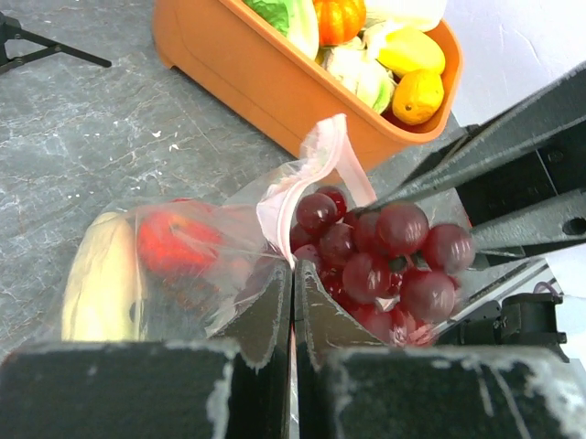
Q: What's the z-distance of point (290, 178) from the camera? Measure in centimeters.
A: ~15.9 centimeters.
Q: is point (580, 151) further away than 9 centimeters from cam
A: Yes.
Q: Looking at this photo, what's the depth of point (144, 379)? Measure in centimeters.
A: ~3.2 centimeters.
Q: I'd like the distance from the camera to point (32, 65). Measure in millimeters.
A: ~434 millimeters.
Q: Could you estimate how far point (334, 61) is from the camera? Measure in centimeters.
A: ~48.0 centimeters.
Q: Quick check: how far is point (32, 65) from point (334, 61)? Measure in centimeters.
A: ~34.0 centimeters.
